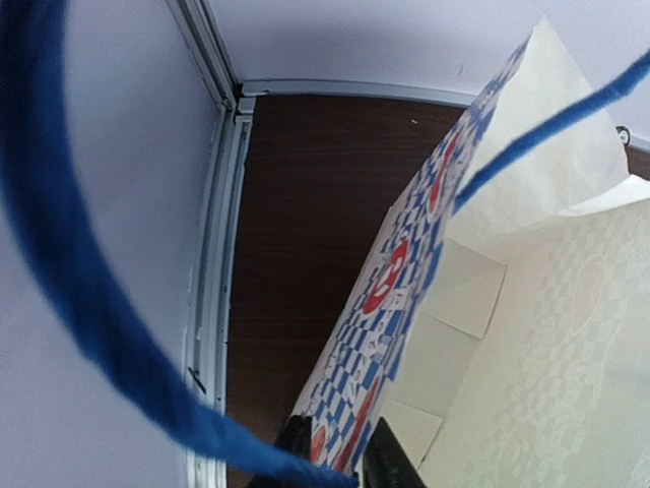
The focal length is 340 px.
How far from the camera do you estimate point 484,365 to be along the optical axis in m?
0.306

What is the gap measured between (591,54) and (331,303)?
448mm

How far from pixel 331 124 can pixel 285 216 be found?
128 millimetres

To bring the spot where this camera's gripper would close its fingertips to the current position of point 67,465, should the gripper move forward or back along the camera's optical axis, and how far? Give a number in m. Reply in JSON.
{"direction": "forward", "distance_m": 0.063}

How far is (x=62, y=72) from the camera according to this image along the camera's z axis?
0.495ft

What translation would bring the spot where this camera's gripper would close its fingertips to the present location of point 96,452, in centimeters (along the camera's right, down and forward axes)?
(-18.6, 10.2, 9.8)

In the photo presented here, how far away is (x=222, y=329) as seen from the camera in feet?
1.173

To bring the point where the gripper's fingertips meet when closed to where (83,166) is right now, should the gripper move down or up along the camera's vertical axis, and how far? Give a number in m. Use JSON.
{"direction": "up", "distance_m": 0.115}

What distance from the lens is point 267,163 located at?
0.383 metres

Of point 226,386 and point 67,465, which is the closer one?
point 67,465

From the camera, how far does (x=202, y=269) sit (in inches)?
15.09

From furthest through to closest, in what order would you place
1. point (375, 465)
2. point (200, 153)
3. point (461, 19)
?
point (200, 153) → point (461, 19) → point (375, 465)

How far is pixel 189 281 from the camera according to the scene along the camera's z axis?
0.388m

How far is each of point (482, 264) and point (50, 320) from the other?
1.301ft

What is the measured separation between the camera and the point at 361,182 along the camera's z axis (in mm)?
379

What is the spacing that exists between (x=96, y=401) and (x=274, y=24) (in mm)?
413

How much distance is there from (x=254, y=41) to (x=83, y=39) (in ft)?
0.768

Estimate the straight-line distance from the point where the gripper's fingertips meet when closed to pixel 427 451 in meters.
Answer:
0.292

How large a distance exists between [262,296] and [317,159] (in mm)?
167

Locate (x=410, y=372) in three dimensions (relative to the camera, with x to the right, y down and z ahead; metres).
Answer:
(0.080, 0.123, 0.337)

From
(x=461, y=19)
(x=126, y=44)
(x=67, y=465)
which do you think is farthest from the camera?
(x=461, y=19)

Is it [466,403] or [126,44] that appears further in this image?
[466,403]

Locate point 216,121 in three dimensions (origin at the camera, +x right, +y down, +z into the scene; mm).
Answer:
(-160, -181, 426)

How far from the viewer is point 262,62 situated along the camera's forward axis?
15.36 inches

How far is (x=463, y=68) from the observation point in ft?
1.235

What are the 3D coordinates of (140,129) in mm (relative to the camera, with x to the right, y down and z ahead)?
(-174, -112, 260)

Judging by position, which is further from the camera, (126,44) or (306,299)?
(306,299)
